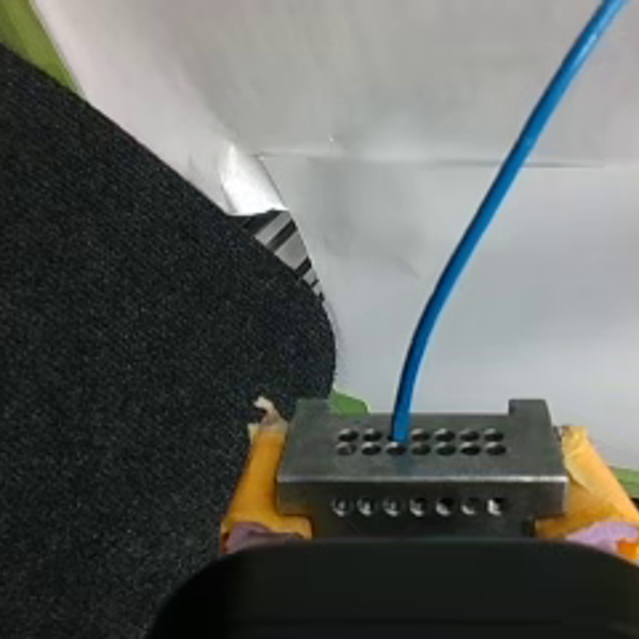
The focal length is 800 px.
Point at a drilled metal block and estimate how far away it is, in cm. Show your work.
Position in the image: (469, 480)
Edge pixels: (280, 468), (563, 468)
Span in pixels = 563 - 280 = 283 px
Real span ≈ 4.1 cm
Depth = focal length × real span / span in pixels = 800 × 4.1 / 283 = 11.6 cm
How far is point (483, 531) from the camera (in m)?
0.116
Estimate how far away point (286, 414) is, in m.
0.461
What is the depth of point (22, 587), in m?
0.351
